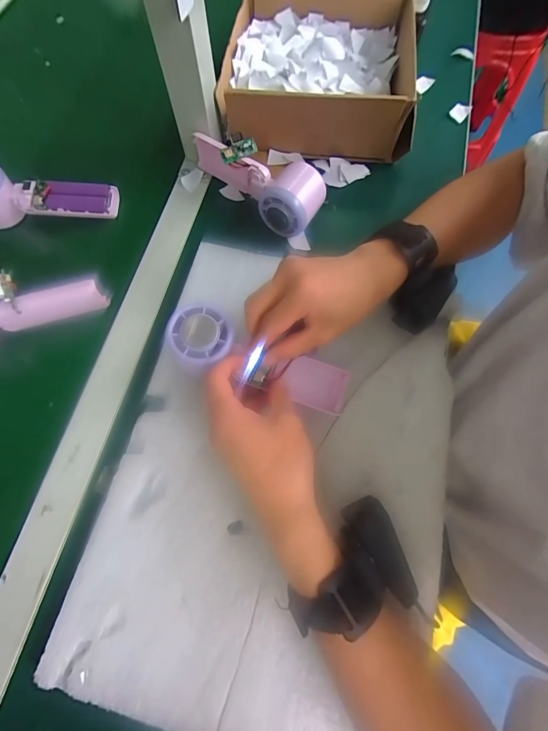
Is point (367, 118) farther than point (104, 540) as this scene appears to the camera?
Yes

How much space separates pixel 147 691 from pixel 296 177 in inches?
18.36

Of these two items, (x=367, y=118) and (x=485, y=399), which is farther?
(x=367, y=118)

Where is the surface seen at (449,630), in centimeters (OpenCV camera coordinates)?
(22.5, 33.9, 43.0)

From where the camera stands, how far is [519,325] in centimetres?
28.2

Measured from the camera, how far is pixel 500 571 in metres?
0.255

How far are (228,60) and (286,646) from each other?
0.583 meters

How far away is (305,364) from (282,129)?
284mm

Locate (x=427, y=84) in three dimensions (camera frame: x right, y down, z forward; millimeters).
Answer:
(209, -384, 458)

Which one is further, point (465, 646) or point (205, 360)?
point (465, 646)

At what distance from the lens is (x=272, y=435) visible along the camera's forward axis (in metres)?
0.232

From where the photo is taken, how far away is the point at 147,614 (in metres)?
0.254

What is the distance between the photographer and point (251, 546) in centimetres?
27.4

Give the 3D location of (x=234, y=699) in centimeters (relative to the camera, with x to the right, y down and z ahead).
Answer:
(-2.8, 23.8, 23.6)

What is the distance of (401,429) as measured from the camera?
0.988 feet

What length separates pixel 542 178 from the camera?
0.986ft

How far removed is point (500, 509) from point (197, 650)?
24.9 cm

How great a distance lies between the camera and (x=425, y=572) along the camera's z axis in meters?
0.267

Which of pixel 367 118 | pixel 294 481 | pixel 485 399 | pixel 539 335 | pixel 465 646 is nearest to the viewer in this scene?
pixel 294 481

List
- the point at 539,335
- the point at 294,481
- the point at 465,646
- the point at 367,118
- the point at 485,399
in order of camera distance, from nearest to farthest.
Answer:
the point at 294,481 → the point at 539,335 → the point at 485,399 → the point at 367,118 → the point at 465,646

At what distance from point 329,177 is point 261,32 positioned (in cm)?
19.9

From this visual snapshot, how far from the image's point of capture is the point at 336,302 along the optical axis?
252 millimetres

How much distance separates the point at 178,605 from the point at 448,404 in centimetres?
28.4
